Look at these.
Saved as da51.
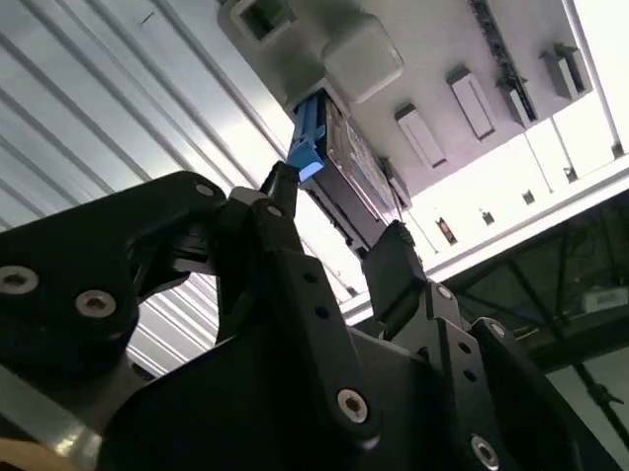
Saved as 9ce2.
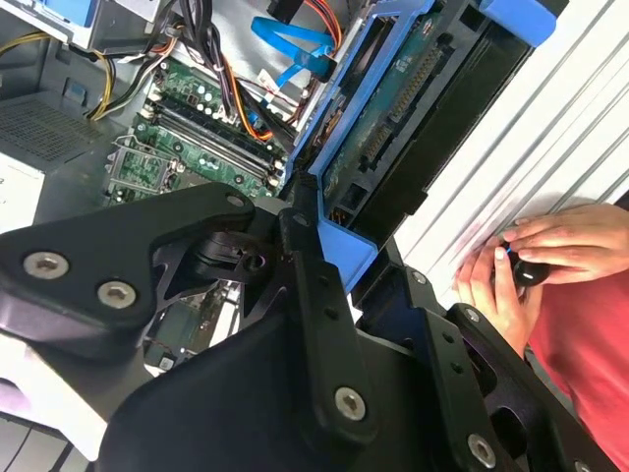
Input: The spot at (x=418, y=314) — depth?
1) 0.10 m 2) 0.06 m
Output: 1) 0.10 m
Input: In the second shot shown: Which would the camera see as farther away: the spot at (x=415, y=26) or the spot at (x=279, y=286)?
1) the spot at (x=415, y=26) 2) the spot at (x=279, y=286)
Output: 1) the spot at (x=415, y=26)
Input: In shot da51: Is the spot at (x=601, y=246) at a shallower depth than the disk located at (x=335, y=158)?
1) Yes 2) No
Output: 2) No
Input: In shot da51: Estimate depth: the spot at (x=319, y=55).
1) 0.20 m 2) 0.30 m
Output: 2) 0.30 m
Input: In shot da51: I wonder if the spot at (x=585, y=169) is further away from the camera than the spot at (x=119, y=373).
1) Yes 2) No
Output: 1) Yes
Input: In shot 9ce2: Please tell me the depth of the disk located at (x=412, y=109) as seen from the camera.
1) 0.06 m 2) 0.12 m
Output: 2) 0.12 m
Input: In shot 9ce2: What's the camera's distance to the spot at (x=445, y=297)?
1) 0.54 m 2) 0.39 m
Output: 1) 0.54 m
